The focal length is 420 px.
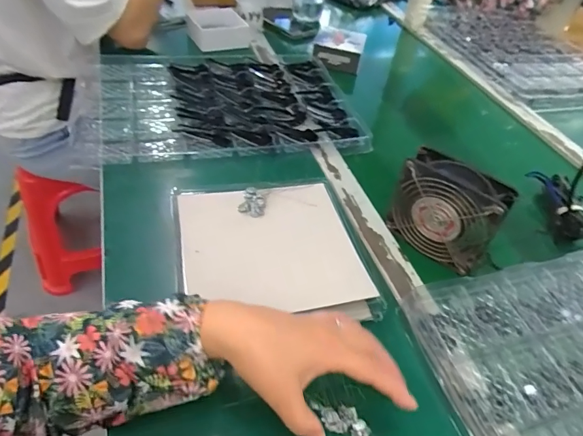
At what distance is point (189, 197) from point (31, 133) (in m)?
0.65

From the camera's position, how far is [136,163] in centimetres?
58.3

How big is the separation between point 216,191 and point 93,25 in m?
0.51

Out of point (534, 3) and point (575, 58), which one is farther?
point (534, 3)

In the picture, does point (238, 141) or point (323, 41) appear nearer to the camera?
point (238, 141)

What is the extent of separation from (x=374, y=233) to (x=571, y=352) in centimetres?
24.3

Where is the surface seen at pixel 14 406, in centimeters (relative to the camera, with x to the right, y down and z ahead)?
(-19.2, 13.1, 29.3)

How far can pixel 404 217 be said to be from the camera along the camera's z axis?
20.70 inches

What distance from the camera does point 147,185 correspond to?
1.896ft

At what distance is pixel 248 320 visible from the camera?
1.023 ft

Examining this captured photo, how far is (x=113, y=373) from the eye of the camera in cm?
31.8

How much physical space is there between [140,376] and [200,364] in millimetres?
44

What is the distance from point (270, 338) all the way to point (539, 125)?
0.76 meters

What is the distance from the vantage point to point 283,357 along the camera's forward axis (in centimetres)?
30.5

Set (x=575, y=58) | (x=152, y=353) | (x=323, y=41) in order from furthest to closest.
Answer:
(x=575, y=58), (x=323, y=41), (x=152, y=353)

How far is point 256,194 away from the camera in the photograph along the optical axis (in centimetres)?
53.3

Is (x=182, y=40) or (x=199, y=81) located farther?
(x=182, y=40)

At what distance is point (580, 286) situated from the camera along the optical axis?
19.73 inches

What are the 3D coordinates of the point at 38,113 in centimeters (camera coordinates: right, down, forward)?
(-55.7, -23.1, 93.2)

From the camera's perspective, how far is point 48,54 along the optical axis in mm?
859

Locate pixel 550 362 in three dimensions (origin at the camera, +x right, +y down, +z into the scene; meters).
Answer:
(0.257, 0.144, 0.420)

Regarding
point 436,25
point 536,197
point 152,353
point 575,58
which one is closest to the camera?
point 152,353

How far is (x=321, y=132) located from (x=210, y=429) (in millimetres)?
456
